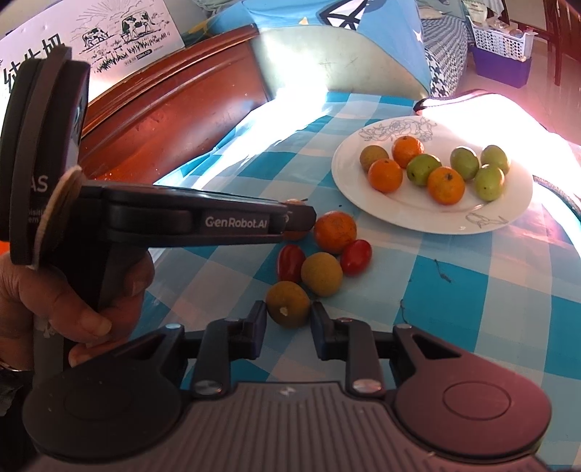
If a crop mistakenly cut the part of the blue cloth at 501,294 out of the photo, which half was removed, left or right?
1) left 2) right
2

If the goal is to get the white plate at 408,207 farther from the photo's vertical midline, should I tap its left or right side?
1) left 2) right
1

